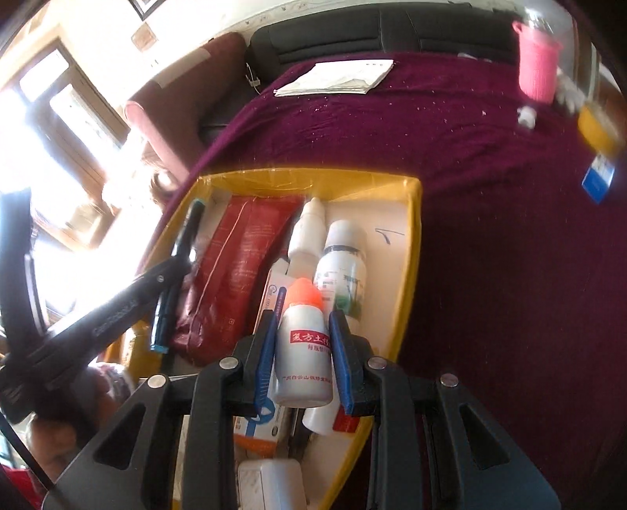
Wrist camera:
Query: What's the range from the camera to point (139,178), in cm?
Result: 138.2 cm
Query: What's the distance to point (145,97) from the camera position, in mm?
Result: 764 mm
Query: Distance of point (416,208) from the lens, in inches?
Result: 5.7 in
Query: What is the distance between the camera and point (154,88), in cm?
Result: 78.2 cm
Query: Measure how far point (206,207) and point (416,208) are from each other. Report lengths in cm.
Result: 20.5 cm
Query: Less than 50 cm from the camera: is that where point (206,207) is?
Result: Yes
